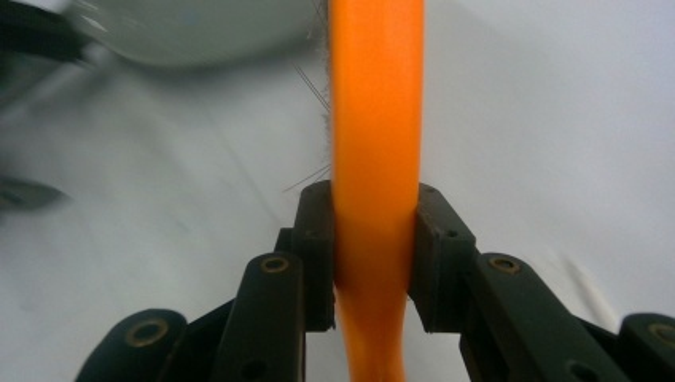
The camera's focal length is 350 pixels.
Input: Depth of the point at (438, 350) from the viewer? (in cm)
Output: In camera coordinates, the point at (438, 350) has a depth of 14.1 cm.
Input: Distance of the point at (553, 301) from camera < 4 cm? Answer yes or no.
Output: No.
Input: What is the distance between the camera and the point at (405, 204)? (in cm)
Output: Measured from the camera, the point at (405, 204) is 8.8 cm away.
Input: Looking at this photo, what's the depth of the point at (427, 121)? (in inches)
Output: The point at (427, 121) has a depth from the camera of 6.5 in.
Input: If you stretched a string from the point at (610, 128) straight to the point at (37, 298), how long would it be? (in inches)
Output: The point at (610, 128) and the point at (37, 298) are 11.6 in apart.
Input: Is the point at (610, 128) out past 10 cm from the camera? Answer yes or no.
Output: Yes.
